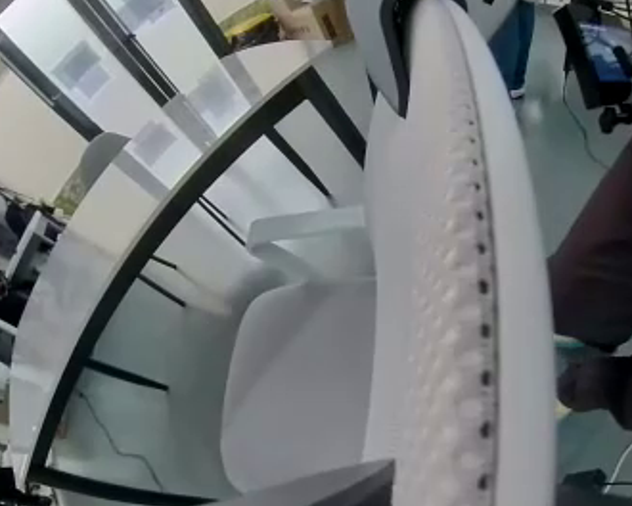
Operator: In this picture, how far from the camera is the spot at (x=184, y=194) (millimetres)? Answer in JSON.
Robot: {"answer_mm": 495}
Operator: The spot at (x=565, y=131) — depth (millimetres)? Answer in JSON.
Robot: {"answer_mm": 1018}
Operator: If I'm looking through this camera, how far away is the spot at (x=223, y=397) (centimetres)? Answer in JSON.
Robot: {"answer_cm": 115.2}
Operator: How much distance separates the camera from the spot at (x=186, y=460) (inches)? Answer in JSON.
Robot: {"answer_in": 42.6}
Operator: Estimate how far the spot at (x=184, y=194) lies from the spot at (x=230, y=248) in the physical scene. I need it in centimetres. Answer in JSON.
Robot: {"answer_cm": 116.5}
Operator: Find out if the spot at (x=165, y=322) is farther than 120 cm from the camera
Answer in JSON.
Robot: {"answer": true}
